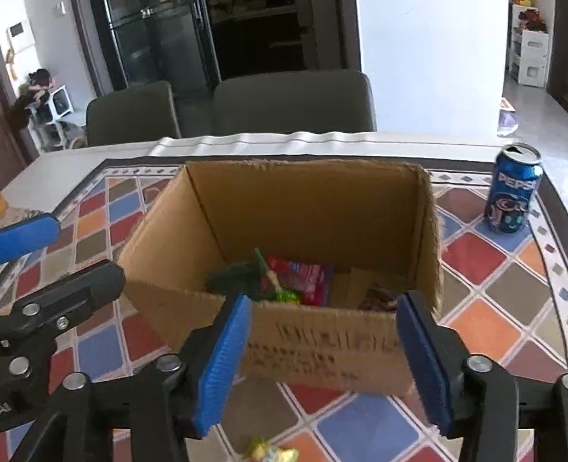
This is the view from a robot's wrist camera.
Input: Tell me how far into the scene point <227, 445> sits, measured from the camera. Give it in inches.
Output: 10 inches
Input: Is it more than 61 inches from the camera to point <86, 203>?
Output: No
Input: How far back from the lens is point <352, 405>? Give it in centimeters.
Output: 27 centimeters
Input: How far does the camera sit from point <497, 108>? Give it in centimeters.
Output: 114 centimeters
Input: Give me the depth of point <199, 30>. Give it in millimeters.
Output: 1377 millimeters
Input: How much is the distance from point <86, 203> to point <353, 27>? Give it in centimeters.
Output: 110 centimeters
